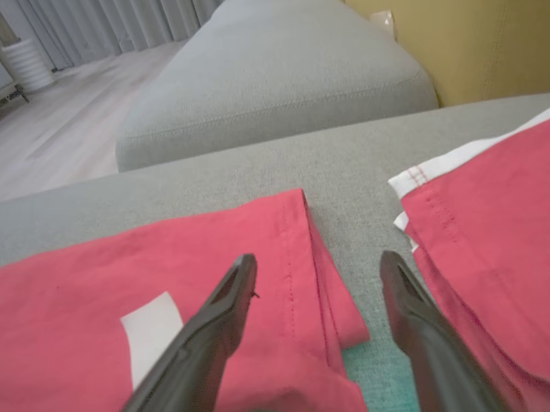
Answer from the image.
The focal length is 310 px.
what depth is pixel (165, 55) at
9.6 feet
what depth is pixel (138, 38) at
11.2 feet
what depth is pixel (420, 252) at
0.5 feet
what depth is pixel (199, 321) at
0.3 feet
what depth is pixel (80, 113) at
6.7 feet
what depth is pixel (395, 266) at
0.3 feet
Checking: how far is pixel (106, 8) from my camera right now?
10.7 feet
